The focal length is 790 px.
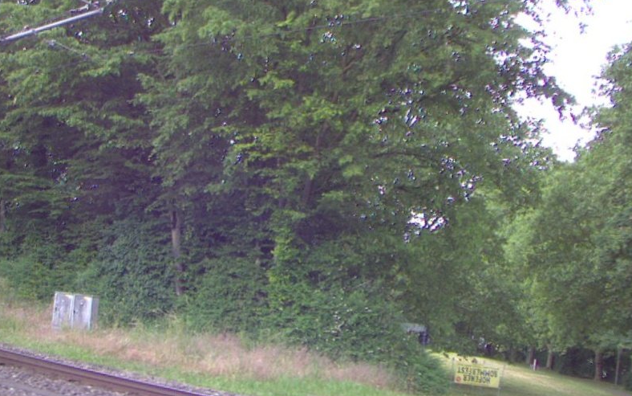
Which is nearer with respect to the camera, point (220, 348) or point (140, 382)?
point (140, 382)

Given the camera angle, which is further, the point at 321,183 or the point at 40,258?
the point at 40,258

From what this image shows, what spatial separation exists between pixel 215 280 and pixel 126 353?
15.7 feet

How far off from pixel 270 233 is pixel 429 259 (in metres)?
3.98

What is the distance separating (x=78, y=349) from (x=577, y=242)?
41468mm

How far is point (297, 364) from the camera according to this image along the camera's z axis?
61.7 feet

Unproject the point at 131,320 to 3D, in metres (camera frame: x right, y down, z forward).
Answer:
(-5.49, 3.48, 23.01)

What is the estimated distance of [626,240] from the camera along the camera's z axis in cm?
1819

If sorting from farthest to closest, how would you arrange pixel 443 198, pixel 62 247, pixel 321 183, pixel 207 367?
pixel 62 247, pixel 443 198, pixel 321 183, pixel 207 367

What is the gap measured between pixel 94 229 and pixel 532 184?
36040 millimetres

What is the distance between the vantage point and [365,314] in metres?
19.5

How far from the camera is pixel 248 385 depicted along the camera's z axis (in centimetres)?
1450

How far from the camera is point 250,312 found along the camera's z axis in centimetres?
2079

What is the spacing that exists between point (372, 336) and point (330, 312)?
119 centimetres

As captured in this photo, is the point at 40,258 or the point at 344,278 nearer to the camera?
the point at 344,278

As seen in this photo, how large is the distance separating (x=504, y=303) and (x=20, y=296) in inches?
1003

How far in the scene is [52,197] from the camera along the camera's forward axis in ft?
81.3

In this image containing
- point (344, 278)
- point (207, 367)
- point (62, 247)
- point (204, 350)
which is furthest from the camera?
point (62, 247)

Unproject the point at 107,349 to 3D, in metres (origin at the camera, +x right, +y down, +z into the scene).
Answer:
(-4.83, 3.32, 17.70)

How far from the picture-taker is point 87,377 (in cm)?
1454

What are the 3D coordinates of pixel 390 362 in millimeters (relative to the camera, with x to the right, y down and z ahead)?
(1783, 3843, 19396)

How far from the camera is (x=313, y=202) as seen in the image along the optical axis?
2140 cm

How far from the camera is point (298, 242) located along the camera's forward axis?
2016 centimetres
